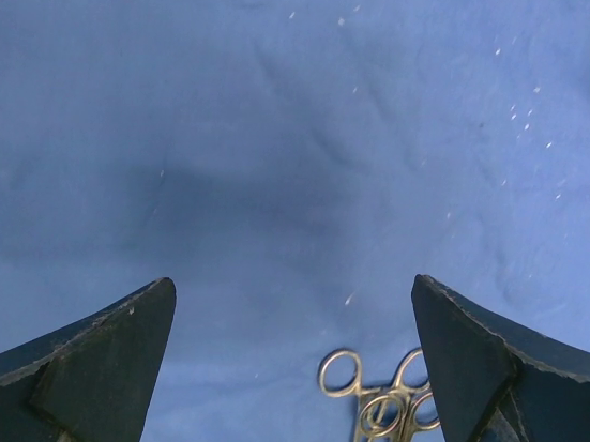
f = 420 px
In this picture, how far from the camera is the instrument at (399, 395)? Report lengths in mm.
233 millimeters
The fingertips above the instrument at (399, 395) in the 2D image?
yes
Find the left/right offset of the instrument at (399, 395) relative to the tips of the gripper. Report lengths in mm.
right by 54 millimeters
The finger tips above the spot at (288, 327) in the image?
yes
